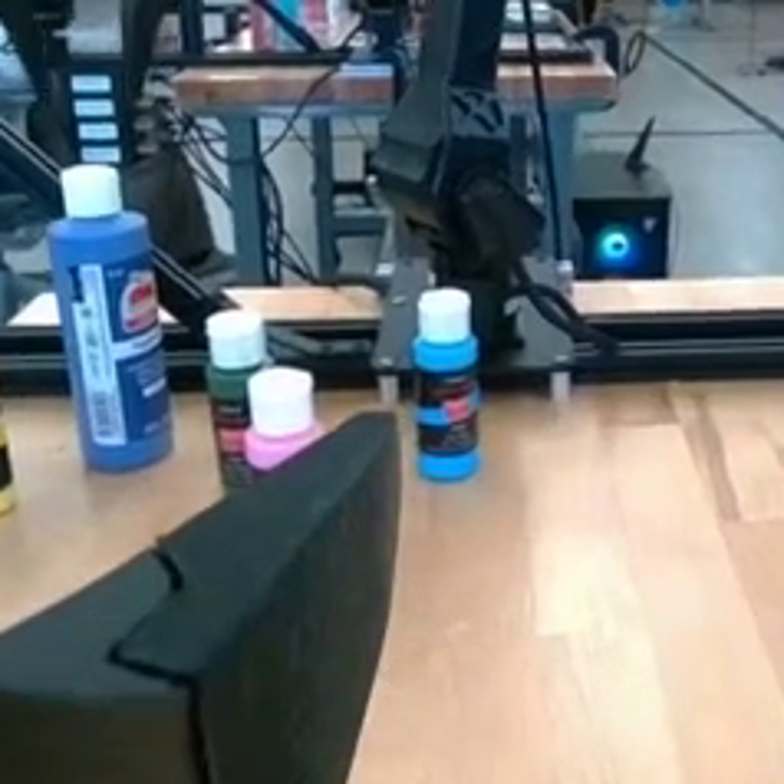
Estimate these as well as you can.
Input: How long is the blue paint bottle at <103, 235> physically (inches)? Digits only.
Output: 6.5
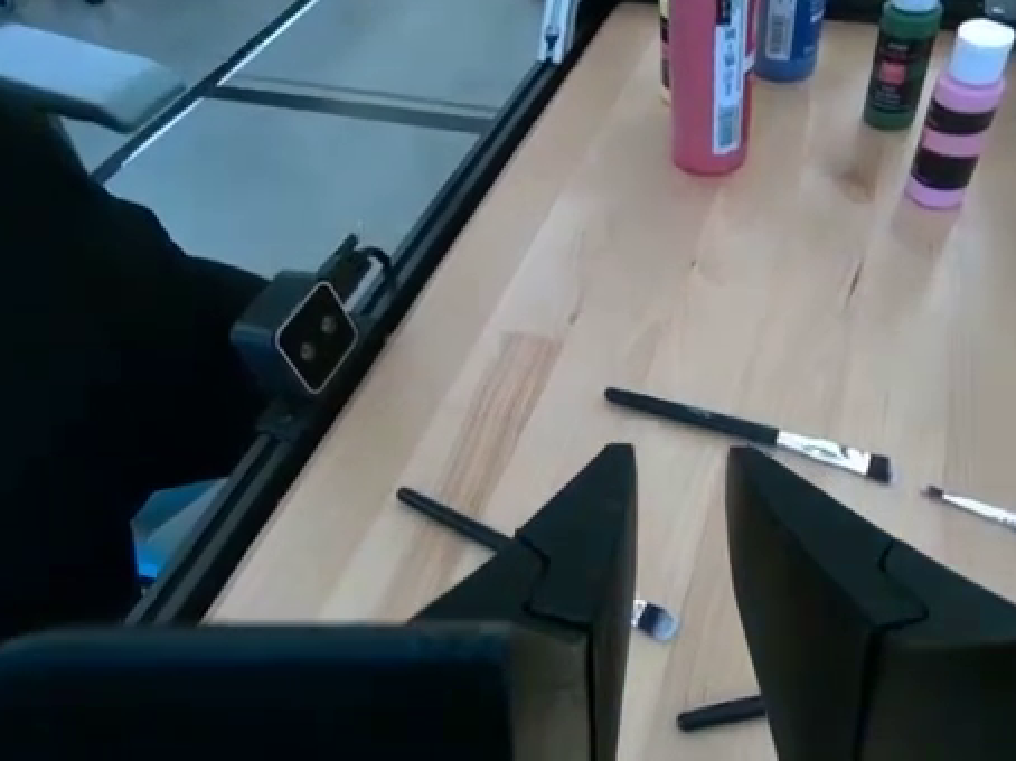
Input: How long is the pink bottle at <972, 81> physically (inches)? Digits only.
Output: 4.0
